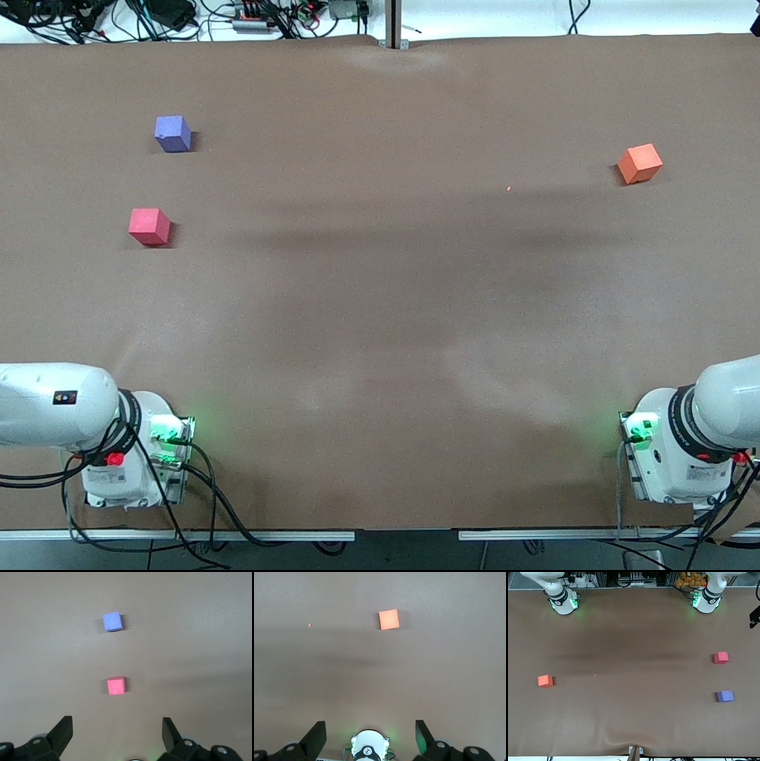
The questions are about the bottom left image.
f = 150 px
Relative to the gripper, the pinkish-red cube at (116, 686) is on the left.
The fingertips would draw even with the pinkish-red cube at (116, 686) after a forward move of 42.6 cm.
